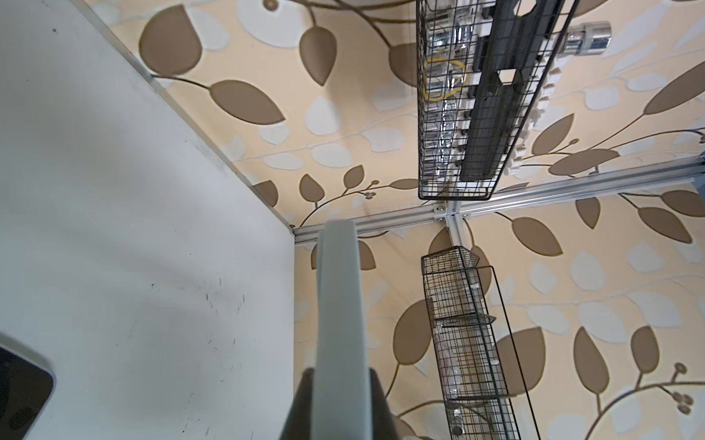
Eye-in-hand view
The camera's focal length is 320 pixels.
I need to know which of point (689, 405) and the cased phone at (339, 298) is farther from the camera. Use a full sentence.
When point (689, 405) and the cased phone at (339, 298) are compared by camera distance, the farther is point (689, 405).
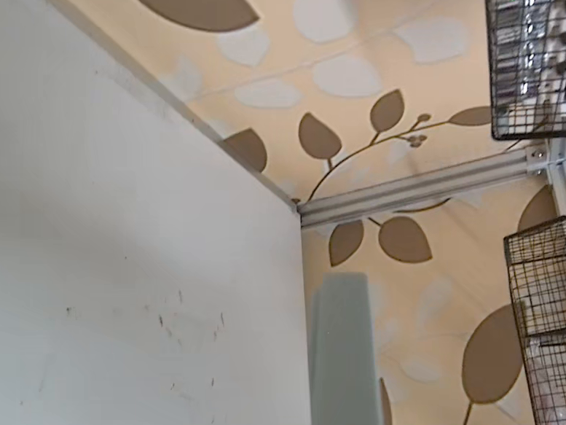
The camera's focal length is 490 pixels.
I need to know which of the case at (339, 423) and point (237, 186) is farther from the camera. Use a full sentence.
When the case at (339, 423) and point (237, 186) are compared by camera distance, the farther is point (237, 186).
